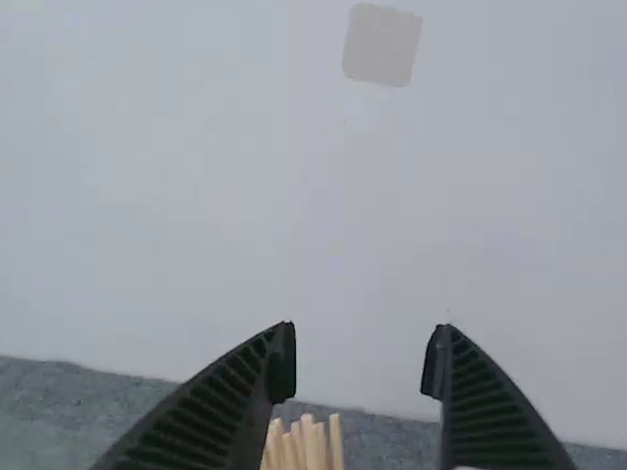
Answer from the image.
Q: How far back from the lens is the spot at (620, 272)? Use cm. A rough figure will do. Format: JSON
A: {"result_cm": 47}
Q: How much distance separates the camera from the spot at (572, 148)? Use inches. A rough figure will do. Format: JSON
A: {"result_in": 17}
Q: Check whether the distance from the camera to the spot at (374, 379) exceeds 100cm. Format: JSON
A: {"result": false}
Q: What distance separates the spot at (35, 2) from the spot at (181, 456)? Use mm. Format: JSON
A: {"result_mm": 490}
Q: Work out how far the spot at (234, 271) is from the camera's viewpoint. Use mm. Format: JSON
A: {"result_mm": 509}
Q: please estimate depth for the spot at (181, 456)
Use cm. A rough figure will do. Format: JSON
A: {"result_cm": 8}
